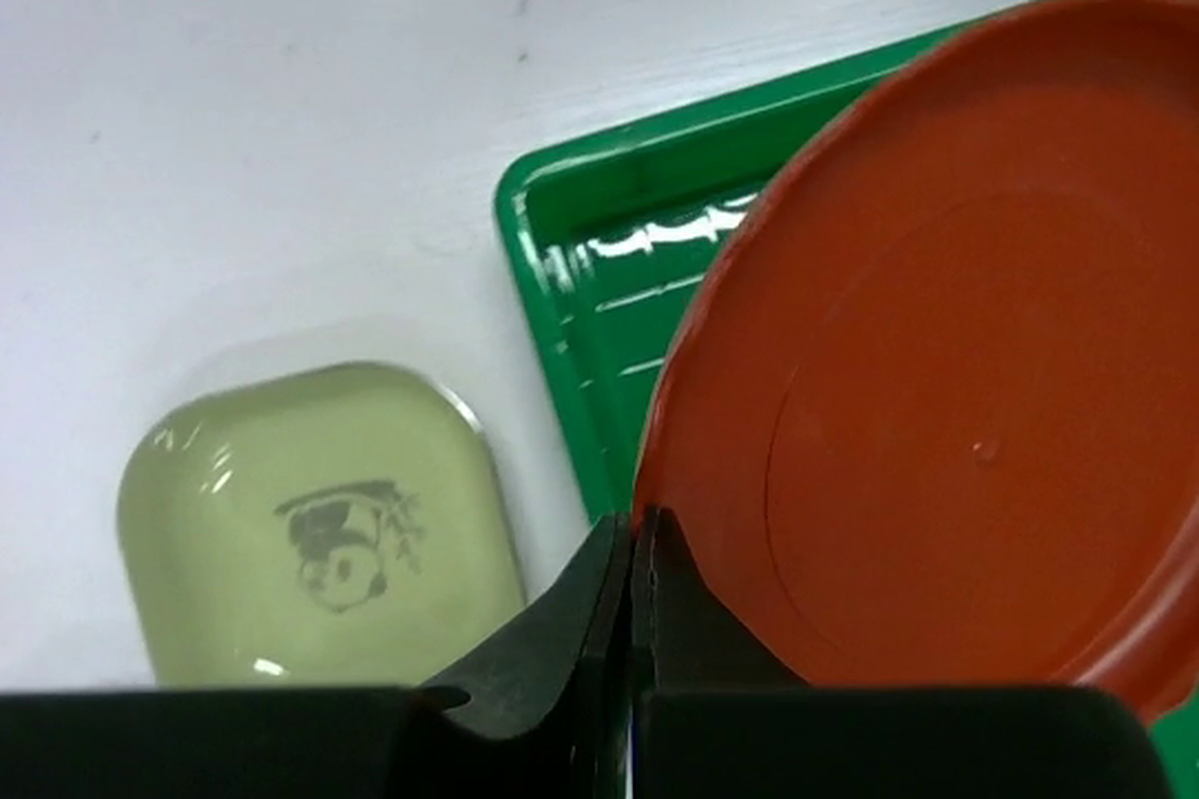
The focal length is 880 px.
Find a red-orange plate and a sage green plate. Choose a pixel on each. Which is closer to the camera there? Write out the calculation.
Red-orange plate: at (994, 421), depth ≈ 16.7 cm
Sage green plate: at (317, 536), depth ≈ 35.1 cm
Depths: 16.7 < 35.1
Answer: red-orange plate
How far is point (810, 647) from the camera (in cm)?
16.4
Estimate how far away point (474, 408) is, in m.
0.35
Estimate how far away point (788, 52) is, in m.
0.34
